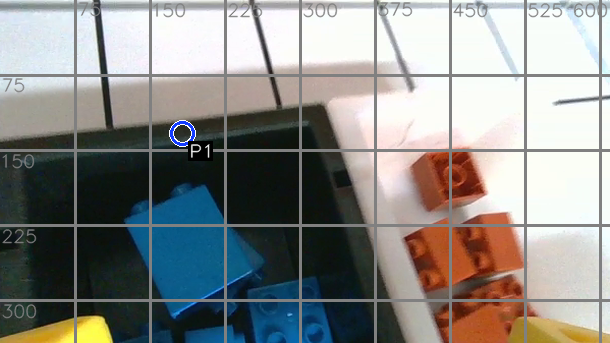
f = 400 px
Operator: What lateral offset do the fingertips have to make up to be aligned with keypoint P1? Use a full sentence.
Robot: I need to move sideways to line up with keypoint P1, and the move is 0.046 metres to the left.
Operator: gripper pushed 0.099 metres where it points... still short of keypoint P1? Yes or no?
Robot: No.
